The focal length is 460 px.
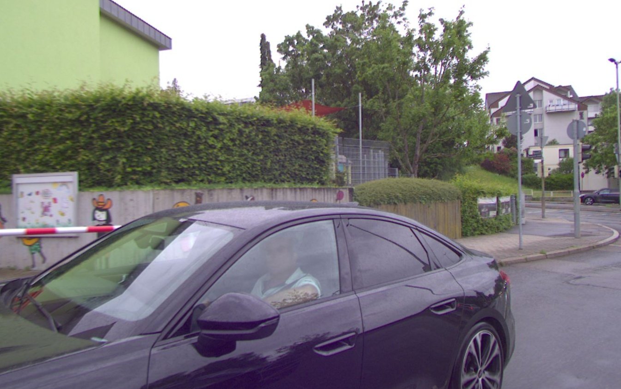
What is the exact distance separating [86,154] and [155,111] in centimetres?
149

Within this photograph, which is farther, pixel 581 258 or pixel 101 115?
pixel 581 258

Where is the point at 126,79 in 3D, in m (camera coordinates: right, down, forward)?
(-3.44, -2.05, 8.36)

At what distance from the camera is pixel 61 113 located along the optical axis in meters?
8.38

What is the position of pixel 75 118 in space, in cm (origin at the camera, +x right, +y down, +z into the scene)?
(-441, -136, 834)

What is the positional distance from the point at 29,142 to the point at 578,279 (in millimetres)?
10302

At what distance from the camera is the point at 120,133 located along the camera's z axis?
27.0 ft

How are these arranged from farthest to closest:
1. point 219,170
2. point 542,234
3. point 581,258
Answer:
1. point 542,234
2. point 581,258
3. point 219,170

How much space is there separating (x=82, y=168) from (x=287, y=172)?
4.54m

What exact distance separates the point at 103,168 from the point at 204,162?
6.35ft

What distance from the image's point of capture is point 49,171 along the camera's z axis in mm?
8449

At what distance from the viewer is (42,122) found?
843cm

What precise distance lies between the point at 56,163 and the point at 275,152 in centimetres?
460

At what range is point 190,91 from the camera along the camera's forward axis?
29.0 ft

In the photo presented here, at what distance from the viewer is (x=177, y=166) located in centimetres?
889

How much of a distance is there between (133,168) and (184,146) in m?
1.08

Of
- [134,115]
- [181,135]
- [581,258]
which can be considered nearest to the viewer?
[134,115]

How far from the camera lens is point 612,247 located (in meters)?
12.7

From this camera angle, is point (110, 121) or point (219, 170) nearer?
point (110, 121)

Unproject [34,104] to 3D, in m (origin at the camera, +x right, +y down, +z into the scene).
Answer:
(-5.28, -1.65, 8.44)

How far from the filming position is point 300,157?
37.0 ft

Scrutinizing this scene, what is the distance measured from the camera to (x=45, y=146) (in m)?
8.51
